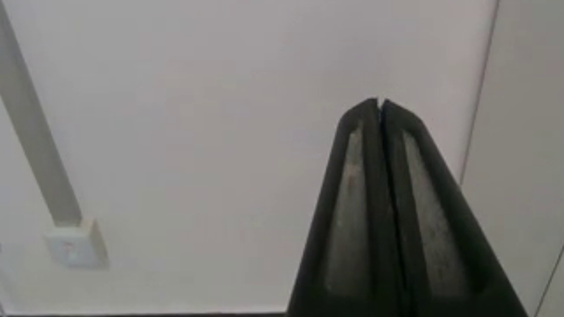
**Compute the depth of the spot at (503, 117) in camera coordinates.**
50.7 cm

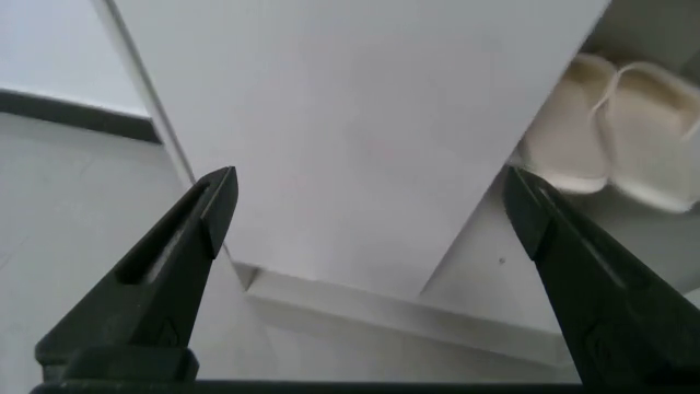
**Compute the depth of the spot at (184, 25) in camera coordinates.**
22.9 cm

